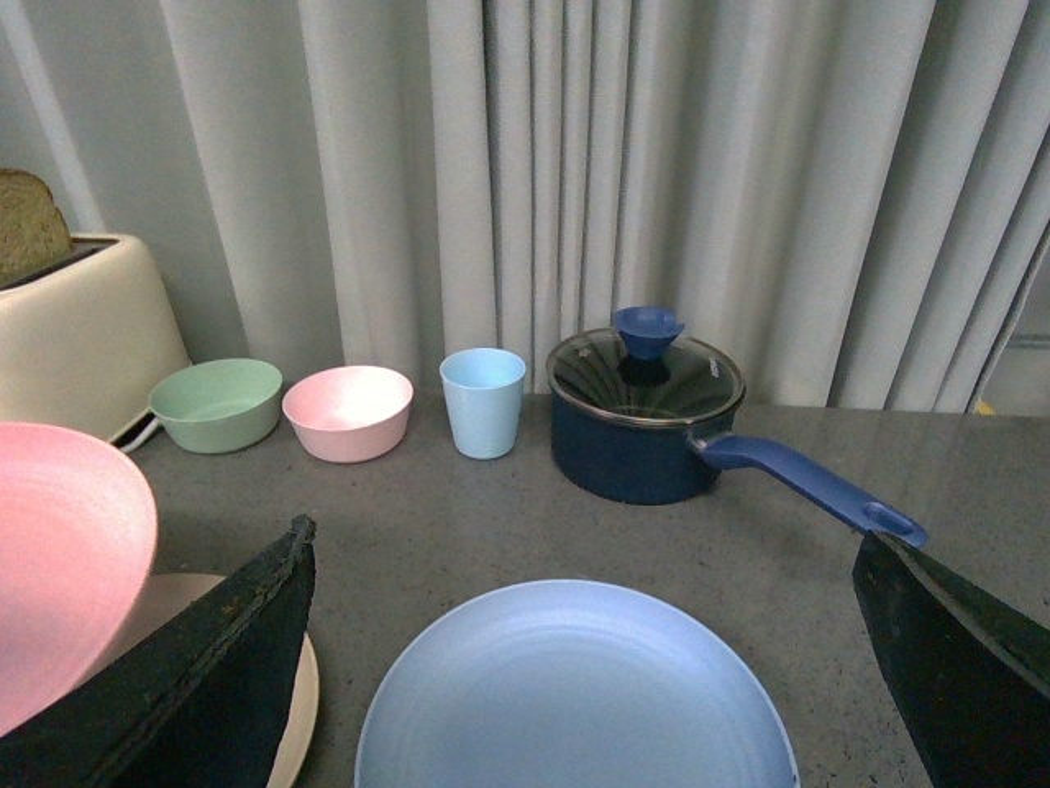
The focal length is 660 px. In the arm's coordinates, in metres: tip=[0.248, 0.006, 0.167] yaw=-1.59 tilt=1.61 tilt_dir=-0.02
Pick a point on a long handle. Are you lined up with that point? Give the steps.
Long handle: pixel (724, 452)
Where the gripper would land if lowered vertically: below the image
Offset right in the image ≈ 0.129 m
Offset up in the image ≈ 0.324 m
Image right, in the arm's axes = (cos(yaw), sin(yaw)) = (cos(-1.59), sin(-1.59)) = (-0.019, -1.000)
Image up, in the arm's axes = (-sin(yaw), cos(yaw)) = (1.000, -0.019)
Move = offset right × image right + offset up × image up = 0.129 × (-0.019, -1.000) + 0.324 × (1.000, -0.019) = (0.322, -0.135) m
New position = tip + move = (0.248, 0.006) + (0.322, -0.135) = (0.570, -0.129) m
Distance to move = √(0.322² + (-0.135)²) = 0.349 m
Lined up (within 0.02 m)? 0.349 ≥ 0.02, so no
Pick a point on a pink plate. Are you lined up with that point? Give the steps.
Pink plate: pixel (77, 509)
Where the gripper would land if lowered vertically: below the image
Offset right in the image ≈ -0.254 m
Offset up in the image ≈ 0.201 m
Image right, in the arm's axes = (cos(yaw), sin(yaw)) = (cos(-1.59), sin(-1.59)) = (-0.019, -1.000)
Image up, in the arm's axes = (-sin(yaw), cos(yaw)) = (1.000, -0.019)
Move = offset right × image right + offset up × image up = -0.254 × (-0.019, -1.000) + 0.201 × (1.000, -0.019) = (0.206, 0.250) m
New position = tip + move = (0.248, 0.006) + (0.206, 0.250) = (0.454, 0.256) m
Distance to move = √(0.206² + 0.250²) = 0.324 m
Lined up (within 0.02 m)? 0.324 ≥ 0.02, so no
